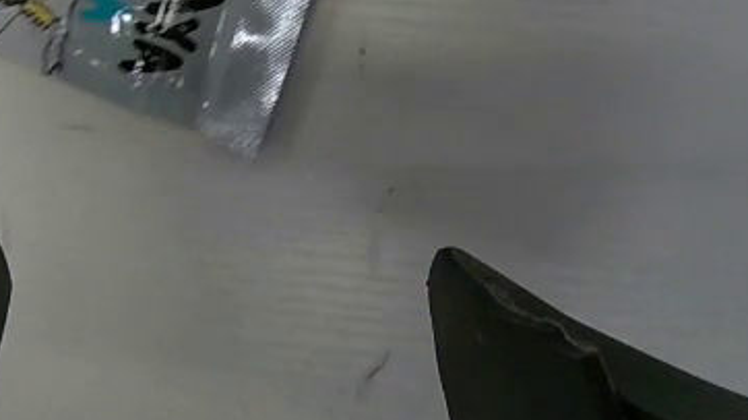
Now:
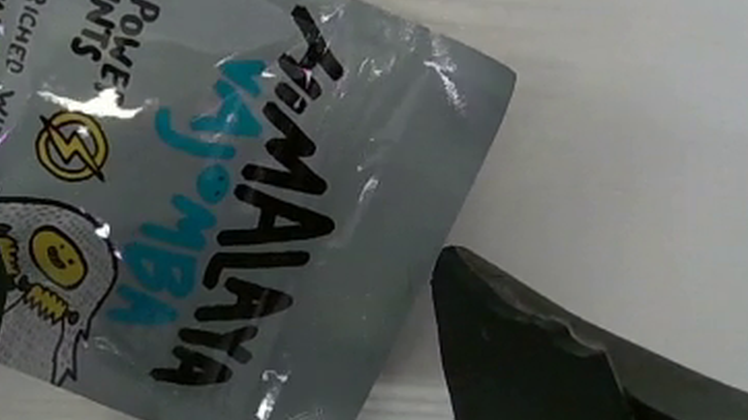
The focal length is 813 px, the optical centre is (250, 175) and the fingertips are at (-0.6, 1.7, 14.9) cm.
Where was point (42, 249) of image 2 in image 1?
out of view
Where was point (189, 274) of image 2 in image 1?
out of view
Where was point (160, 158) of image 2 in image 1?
out of view
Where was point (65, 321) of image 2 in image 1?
[53, 27]
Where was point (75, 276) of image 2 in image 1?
out of view
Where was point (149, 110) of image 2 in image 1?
out of view
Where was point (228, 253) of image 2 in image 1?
out of view
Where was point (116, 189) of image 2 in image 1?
out of view
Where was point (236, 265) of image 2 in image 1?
out of view
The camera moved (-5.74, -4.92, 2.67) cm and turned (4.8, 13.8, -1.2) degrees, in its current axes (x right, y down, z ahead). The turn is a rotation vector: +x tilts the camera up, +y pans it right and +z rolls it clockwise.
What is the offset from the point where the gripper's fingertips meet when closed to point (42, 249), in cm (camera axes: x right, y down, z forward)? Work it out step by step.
Same point in image 1: out of view, so can't triangulate
Estimated depth: about 14.9 cm
Right of the camera = (x - centre x) * depth / focal length = (42 - 250) * 14.9 / 813 = -3.8 cm
Down from the camera = (y - centre y) * depth / focal length = (249 - 175) * 14.9 / 813 = 1.4 cm
From the fingertips = (right, down, depth) - fingertips = (-3.8, 1.4, 14.9) - (-0.6, 1.7, 14.9) = (-3.2, -0.3, 0.0) cm
Between the fingers? maybe
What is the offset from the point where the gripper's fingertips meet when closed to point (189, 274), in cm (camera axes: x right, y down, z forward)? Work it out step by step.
Same point in image 1: out of view, so can't triangulate
Estimated depth: about 14.9 cm
Right of the camera = (x - centre x) * depth / focal length = (189 - 250) * 14.9 / 813 = -1.1 cm
Down from the camera = (y - centre y) * depth / focal length = (274 - 175) * 14.9 / 813 = 1.8 cm
From the fingertips = (right, down, depth) - fingertips = (-1.1, 1.8, 14.9) - (-0.6, 1.7, 14.9) = (-0.5, 0.1, 0.0) cm
Between the fingers? yes
